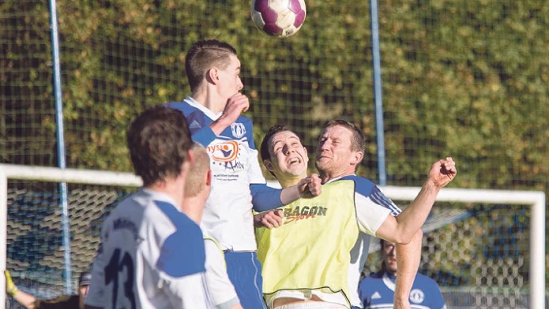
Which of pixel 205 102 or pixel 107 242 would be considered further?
pixel 205 102

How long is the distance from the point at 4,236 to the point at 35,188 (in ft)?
6.95

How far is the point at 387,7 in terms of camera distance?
21828 millimetres

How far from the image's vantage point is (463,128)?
2269 centimetres

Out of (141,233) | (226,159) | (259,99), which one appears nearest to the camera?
(141,233)

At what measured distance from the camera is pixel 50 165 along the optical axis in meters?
16.6

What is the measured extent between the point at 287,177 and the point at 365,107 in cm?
1206

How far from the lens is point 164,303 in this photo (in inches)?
229

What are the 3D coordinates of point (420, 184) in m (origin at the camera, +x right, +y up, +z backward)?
(1.71, -0.35, -21.61)

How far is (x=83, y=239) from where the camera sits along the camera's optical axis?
13906 mm

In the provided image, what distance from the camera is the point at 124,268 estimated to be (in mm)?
5820

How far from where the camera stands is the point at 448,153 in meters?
22.2

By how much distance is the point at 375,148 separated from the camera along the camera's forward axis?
21.3 meters

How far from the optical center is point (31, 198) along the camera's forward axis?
43.8ft

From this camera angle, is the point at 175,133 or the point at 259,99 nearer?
the point at 175,133

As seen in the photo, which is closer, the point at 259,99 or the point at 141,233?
the point at 141,233

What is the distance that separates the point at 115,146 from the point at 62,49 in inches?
48.2

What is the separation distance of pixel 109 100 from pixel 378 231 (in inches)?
422

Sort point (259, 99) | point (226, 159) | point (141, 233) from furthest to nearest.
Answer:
1. point (259, 99)
2. point (226, 159)
3. point (141, 233)

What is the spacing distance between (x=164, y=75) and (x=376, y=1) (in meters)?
2.54

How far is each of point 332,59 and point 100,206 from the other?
8016 millimetres

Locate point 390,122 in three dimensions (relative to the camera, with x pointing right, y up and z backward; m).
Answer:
(1.37, 0.37, -21.72)

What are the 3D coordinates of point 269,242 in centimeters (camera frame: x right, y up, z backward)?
(-2, -44, -912)
